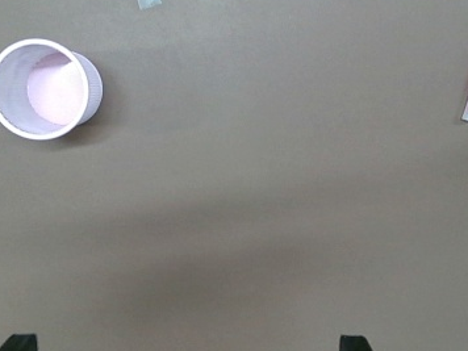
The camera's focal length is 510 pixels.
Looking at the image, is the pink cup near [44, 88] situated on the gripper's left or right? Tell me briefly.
To grasp the pink cup near [44, 88], the jaws have to slide left.
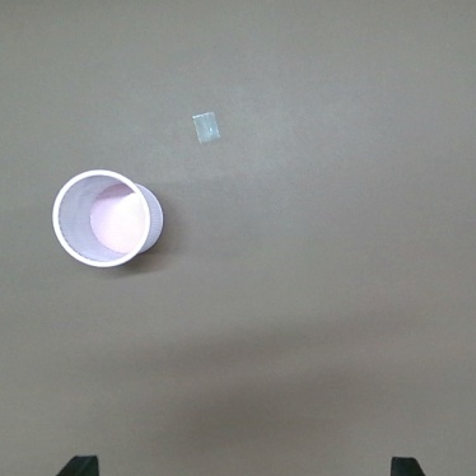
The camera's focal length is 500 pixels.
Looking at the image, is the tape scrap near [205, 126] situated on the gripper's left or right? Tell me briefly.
To grasp the tape scrap near [205, 126], the jaws have to slide left.
